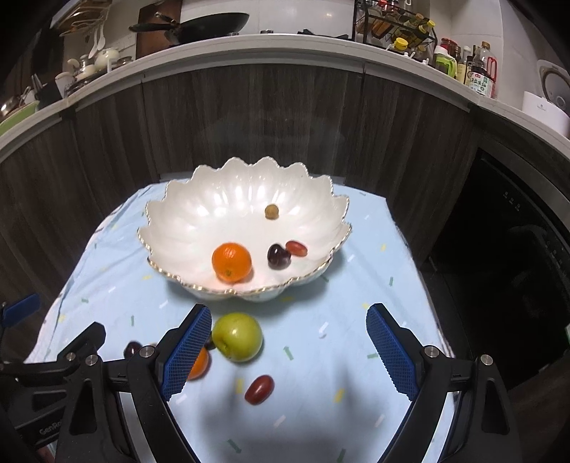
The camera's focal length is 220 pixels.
Prompt: Looking from the camera, how much further away is the spot at pixel (434, 231) than the spot at pixel (427, 312) (cm)? Number only.
Response: 45

Prompt: Distance of the spot at pixel (450, 118) from camera < 100 cm?
Response: yes

Prompt: what depth is the spot at pixel (202, 202) at
Measure in cm. Number only.
Response: 35

Prompt: Which object has the greater depth, the spot at pixel (169, 307) or the spot at pixel (466, 171)?
Response: spot at pixel (466, 171)

Prompt: How far away from the viewer does the spot at pixel (350, 344) sit (cm)? Number only.
Response: 21

Prompt: Estimate the true distance between the spot at pixel (350, 344) and the spot at pixel (202, 202). Measure in cm. Number only.
Response: 31

